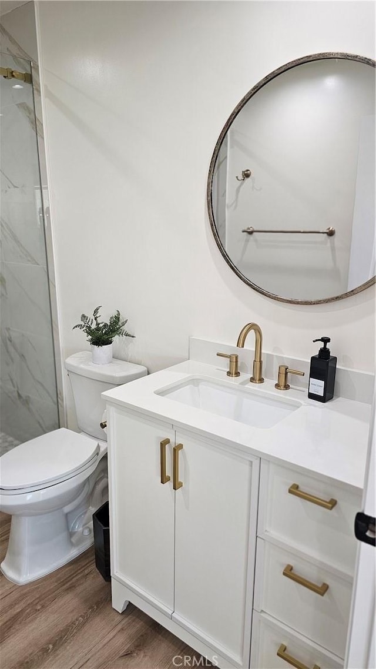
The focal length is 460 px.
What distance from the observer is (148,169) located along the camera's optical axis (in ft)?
6.07

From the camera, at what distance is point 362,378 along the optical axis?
1.41m

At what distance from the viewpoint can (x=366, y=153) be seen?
1300 mm

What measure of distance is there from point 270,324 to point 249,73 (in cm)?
83

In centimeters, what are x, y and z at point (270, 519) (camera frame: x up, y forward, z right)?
(-48, 118, 21)

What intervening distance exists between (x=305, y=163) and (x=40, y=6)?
156 cm

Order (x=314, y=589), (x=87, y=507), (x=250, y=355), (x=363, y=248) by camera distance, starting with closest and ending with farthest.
(x=314, y=589)
(x=363, y=248)
(x=250, y=355)
(x=87, y=507)

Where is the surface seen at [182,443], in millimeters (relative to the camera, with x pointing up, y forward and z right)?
(-317, 1326, -16)

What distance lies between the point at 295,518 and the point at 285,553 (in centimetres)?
11

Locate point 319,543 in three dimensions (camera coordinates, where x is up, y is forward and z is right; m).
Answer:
(-0.50, 1.10, 0.32)

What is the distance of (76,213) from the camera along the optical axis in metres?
2.18

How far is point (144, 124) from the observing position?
183cm

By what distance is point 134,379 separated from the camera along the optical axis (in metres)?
1.97

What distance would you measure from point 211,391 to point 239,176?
76 cm

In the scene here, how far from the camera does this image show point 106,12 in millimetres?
1849

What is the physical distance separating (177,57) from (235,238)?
0.70 m

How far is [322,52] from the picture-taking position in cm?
133

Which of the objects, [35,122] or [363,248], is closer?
[363,248]

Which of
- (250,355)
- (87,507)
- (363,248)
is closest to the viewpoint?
(363,248)

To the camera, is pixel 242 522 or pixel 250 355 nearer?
pixel 242 522

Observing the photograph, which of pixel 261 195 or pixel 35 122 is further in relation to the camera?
pixel 35 122

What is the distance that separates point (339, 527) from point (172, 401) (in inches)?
23.3

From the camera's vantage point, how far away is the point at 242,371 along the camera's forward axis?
5.60 ft
